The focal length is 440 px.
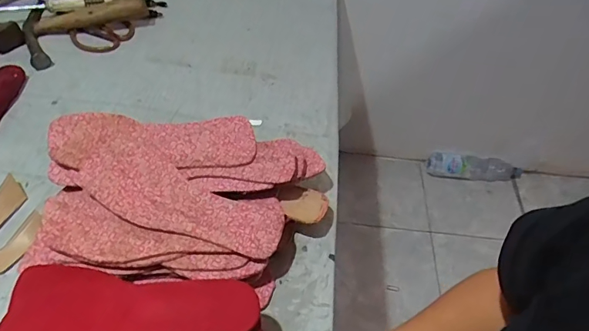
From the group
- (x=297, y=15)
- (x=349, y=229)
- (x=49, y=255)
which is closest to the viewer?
(x=49, y=255)

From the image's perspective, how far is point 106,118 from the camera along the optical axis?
544mm

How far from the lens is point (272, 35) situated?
90.5 centimetres

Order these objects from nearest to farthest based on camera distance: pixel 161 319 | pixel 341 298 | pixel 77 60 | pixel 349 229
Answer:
1. pixel 161 319
2. pixel 77 60
3. pixel 341 298
4. pixel 349 229

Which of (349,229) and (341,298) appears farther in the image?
(349,229)

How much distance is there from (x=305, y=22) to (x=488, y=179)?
104.5 cm

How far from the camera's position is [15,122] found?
0.642m

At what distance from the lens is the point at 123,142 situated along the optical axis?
1.718 feet

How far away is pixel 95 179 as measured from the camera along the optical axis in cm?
50.0

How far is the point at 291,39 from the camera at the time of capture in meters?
0.900

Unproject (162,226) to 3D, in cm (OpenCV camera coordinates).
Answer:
(-14.7, 6.8, 49.2)

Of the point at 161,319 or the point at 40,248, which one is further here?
the point at 40,248

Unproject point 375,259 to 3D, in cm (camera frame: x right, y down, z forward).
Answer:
(25.8, 29.7, 140.9)

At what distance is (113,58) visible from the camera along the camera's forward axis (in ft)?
2.409

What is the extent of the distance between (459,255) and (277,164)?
1124 millimetres

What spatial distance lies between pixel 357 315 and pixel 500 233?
588mm

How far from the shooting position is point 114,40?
75.4 cm

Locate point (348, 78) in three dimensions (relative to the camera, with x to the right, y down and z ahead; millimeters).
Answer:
(152, -245, 1241)

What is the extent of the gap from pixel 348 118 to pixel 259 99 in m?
0.760

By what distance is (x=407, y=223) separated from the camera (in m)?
1.479

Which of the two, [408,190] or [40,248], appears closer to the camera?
[40,248]

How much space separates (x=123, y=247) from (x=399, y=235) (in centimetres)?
112.8

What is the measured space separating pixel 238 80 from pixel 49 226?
14.49 inches
